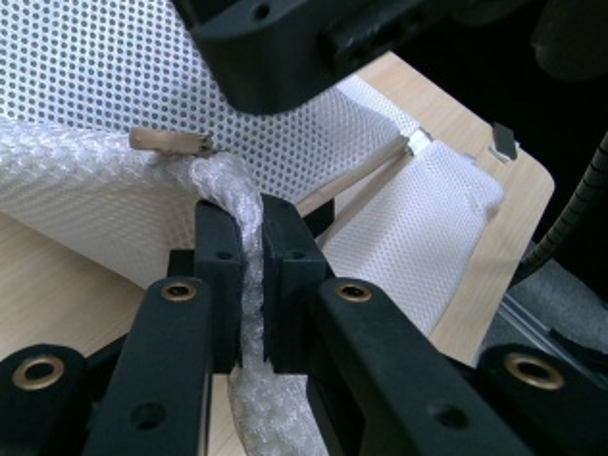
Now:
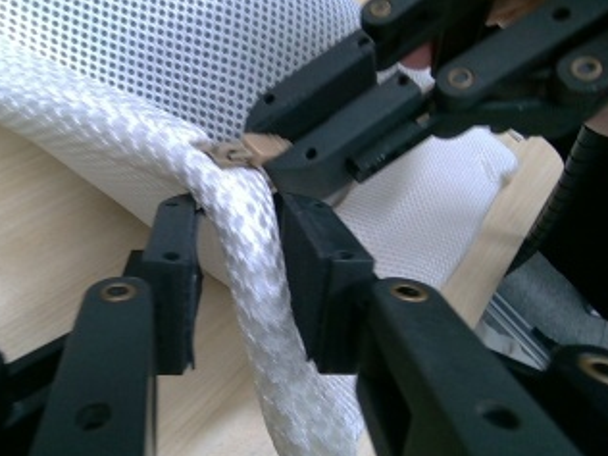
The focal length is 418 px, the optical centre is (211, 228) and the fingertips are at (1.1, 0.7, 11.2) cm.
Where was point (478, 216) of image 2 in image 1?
[464, 254]
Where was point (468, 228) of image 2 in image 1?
[453, 269]
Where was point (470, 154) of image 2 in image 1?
[453, 189]
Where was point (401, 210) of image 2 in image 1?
[381, 257]
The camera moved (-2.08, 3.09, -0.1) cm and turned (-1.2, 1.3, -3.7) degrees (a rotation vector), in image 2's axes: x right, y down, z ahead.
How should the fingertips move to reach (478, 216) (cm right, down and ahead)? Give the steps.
Same point in image 1: (464, 254)
Lens distortion: small
Without the rotation = (464, 254) rotated by (1.2, -1.3, 3.7) degrees = (449, 261)
Parallax in y = 261 − 216 = 45 px
Pixels from centre = 261 − 228 = 33 px
Depth = (focal length × move down − pixels from centre × move ahead) / parallax = (418 × 3.09 − 33 × (-0.1)) / 45 = (1291.62 − (-3.3)) / 45 = 1294.92 / 45 = 28.8 cm
Right of the camera ≈ 18.6 cm
Down from the camera ≈ -0.8 cm
From the fingertips = (right, down, depth) − fingertips = (18.6, -0.8, 28.8) − (1.1, 0.7, 11.2) = (17.5, -1.5, 17.6) cm
Is that point where the fingertips would close? no
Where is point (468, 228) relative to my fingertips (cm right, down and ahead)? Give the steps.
Same point in image 1: (453, 269)
Lens distortion: small
Without the rotation = (453, 269) rotated by (1.2, -1.3, 3.7) degrees = (437, 275)
Parallax in y = 275 − 228 = 47 px
Pixels from centre = 275 − 228 = 47 px
Depth = (focal length × move down − pixels from centre × move ahead) / parallax = (418 × 3.09 − 47 × (-0.1)) / 47 = (1291.62 − (-4.7)) / 47 = 1296.32 / 47 = 27.6 cm
Right of the camera ≈ 17.1 cm
Down from the camera ≈ 0.0 cm
From the fingertips = (right, down, depth) − fingertips = (17.1, 0.0, 27.6) − (1.1, 0.7, 11.2) = (16.0, -0.7, 16.4) cm
Is that point where the fingertips would close? no
